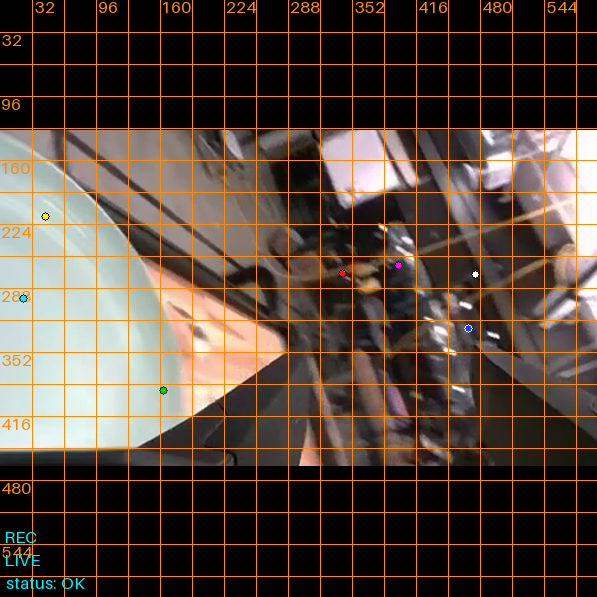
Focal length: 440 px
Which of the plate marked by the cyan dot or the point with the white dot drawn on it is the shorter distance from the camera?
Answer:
plate marked by the cyan dot
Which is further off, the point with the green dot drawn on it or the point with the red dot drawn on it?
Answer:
point with the red dot drawn on it
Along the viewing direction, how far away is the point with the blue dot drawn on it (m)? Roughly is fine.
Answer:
4.3
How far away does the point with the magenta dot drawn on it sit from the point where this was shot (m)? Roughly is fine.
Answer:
4.6
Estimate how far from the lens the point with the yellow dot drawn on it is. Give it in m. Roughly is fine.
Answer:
0.3
